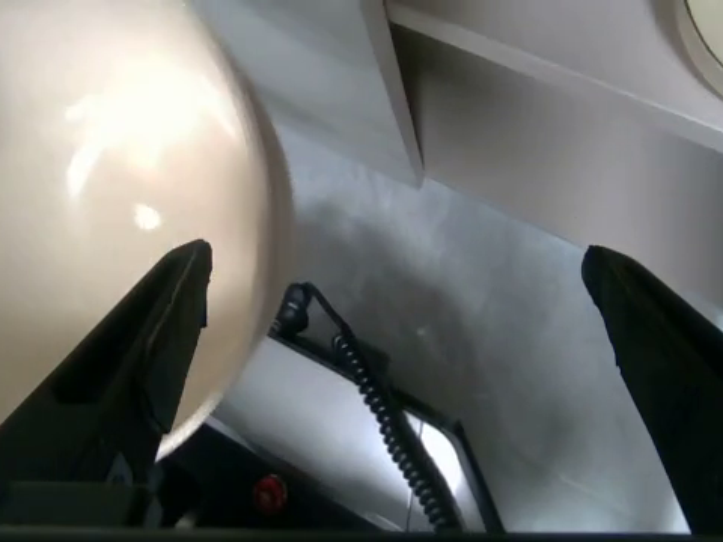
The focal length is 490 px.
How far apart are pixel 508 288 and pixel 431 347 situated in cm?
12.1

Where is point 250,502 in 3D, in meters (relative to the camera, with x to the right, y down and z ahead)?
(-0.097, 0.203, 0.431)

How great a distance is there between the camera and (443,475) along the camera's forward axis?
1.311 ft

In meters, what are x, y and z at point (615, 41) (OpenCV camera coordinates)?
(0.111, -0.101, 0.213)

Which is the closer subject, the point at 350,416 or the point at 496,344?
the point at 350,416

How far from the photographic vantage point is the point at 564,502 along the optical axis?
1.916ft

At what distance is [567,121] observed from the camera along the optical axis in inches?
19.27

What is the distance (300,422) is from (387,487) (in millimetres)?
90

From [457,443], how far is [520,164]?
28.0 centimetres

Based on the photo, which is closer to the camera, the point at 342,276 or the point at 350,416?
the point at 350,416

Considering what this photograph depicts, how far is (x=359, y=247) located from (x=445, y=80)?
0.24 meters

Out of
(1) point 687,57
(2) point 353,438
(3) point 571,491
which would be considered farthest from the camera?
(3) point 571,491

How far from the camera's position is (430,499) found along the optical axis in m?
0.38

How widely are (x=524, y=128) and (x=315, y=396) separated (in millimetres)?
335

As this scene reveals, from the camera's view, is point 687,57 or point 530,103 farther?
point 530,103

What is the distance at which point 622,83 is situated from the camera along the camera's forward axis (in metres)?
0.21

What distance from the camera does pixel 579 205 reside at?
0.48 meters

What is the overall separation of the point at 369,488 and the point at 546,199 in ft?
1.05

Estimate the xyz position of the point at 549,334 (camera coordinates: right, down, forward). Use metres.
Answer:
(0.228, 0.078, 0.596)

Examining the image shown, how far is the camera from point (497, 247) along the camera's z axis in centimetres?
61.4

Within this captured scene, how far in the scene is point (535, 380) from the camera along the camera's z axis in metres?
0.60

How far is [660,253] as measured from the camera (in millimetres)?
467

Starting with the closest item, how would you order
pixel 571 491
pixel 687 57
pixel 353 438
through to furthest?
pixel 687 57
pixel 353 438
pixel 571 491
